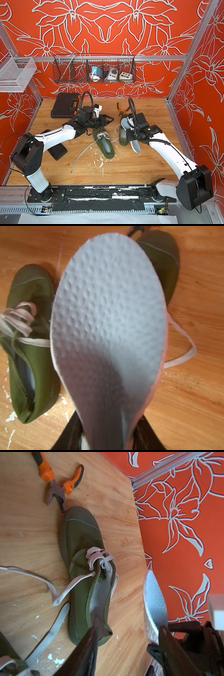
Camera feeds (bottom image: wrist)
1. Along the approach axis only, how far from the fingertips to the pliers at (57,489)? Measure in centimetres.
about 21.5 cm
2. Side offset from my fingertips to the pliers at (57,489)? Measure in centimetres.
13.7 cm left
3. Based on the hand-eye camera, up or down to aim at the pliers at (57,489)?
up
